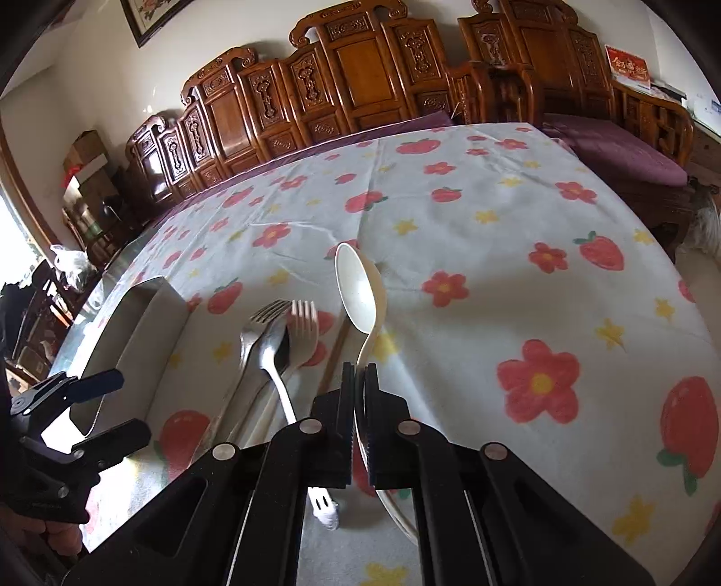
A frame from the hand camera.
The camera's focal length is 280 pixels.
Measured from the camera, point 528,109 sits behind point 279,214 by 0.07 meters.
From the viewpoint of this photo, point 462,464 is 0.07 meters away.
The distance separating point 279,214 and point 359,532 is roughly 0.39 meters.
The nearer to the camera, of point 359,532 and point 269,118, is point 359,532.
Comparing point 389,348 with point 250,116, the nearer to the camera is point 389,348.
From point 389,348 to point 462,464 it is 0.12 meters.
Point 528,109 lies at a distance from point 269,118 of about 1.09 meters.
